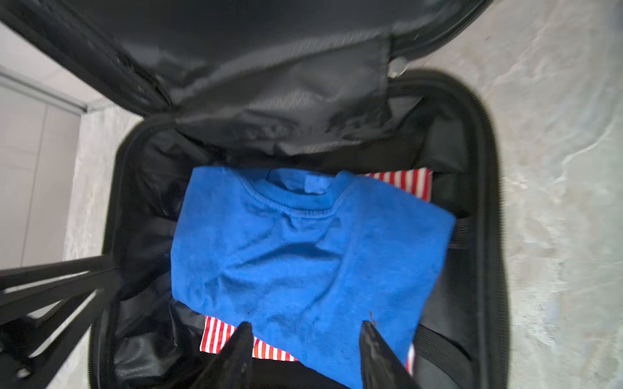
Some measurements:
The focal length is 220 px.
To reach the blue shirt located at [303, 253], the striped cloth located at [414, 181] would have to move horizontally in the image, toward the left.
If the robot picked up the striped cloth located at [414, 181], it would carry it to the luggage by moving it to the left in the frame.
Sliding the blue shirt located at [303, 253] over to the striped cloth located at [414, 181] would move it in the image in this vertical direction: up.
